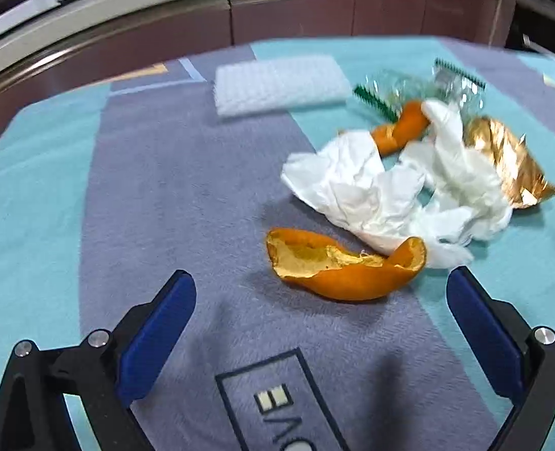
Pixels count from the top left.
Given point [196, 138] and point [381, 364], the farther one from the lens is point [196, 138].
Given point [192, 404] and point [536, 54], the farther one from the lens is point [536, 54].
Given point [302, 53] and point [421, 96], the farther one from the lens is point [302, 53].
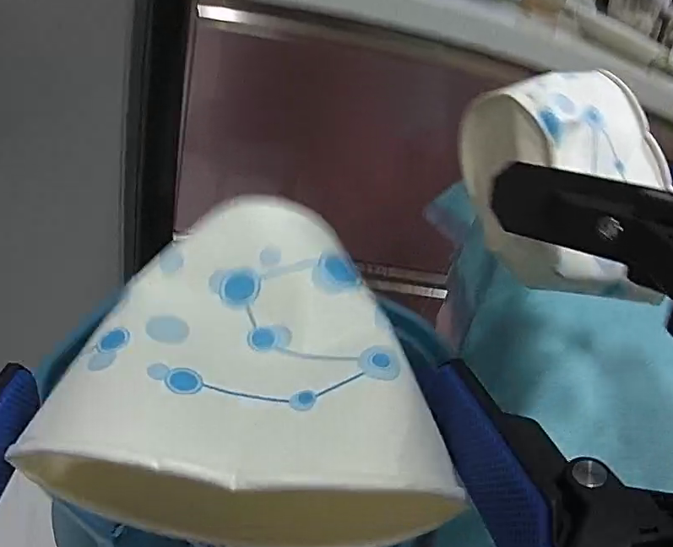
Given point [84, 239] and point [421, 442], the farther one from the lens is point [84, 239].
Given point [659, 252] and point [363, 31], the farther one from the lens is point [363, 31].
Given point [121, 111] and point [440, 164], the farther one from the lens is point [440, 164].
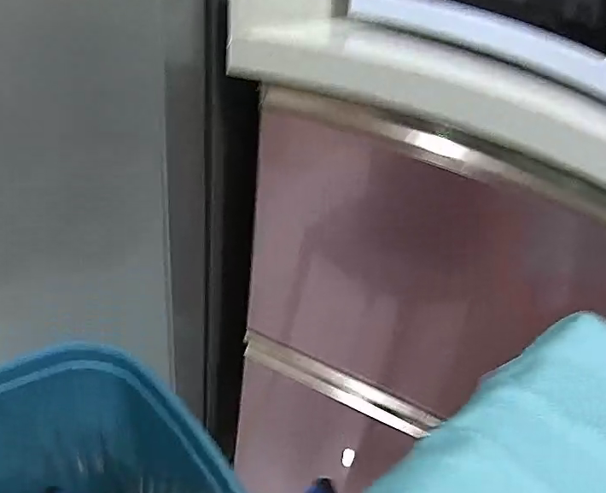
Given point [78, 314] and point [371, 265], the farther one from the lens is point [78, 314].
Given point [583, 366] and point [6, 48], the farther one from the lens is point [6, 48].
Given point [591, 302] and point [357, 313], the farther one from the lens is point [357, 313].
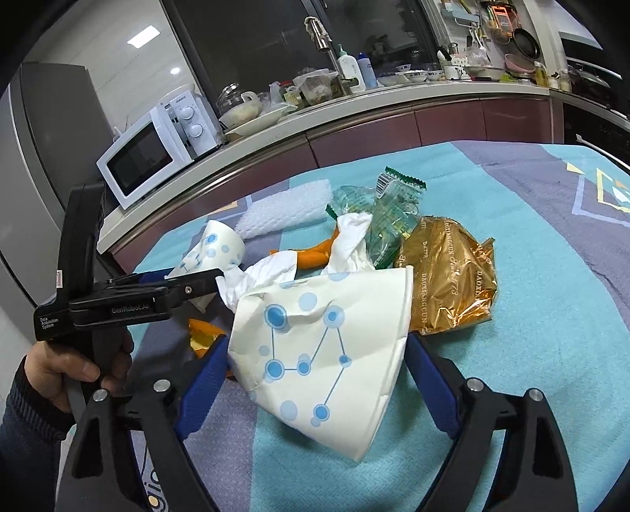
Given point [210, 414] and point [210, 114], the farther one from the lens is point [210, 114].
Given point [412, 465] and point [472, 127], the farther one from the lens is point [472, 127].
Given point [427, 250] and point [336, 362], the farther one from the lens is point [427, 250].
